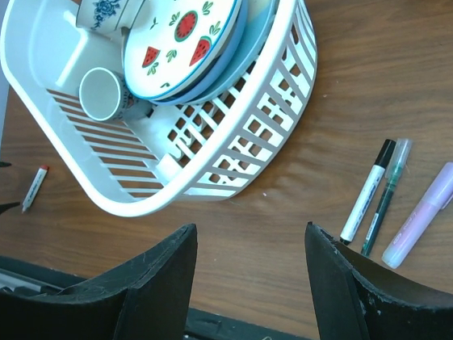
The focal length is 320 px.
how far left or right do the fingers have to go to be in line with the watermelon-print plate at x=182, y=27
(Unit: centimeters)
8.4 cm to the left to line up with the watermelon-print plate at x=182, y=27.
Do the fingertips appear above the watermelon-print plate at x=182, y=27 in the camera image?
No.
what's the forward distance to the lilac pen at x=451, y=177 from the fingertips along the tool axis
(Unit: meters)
0.118 m from the fingertips.
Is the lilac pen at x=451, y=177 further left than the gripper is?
no
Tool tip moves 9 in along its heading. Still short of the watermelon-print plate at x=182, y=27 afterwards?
yes
